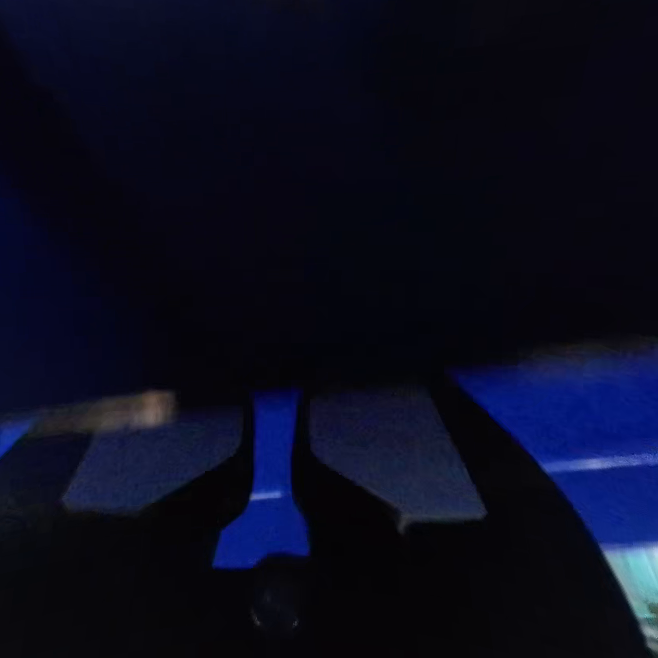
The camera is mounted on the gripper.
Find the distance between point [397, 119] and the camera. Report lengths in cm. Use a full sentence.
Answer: As far as I can tell, point [397, 119] is 7.3 centimeters from the camera.
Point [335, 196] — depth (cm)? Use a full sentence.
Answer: The distance between the lens and point [335, 196] is 7.2 centimeters.
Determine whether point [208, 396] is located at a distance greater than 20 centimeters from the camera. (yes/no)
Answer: No
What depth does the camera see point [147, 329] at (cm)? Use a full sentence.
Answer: From where the picture was taken, point [147, 329] is about 6.8 centimeters away.
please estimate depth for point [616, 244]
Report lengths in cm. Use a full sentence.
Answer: The range from the camera to point [616, 244] is 6.6 centimeters.
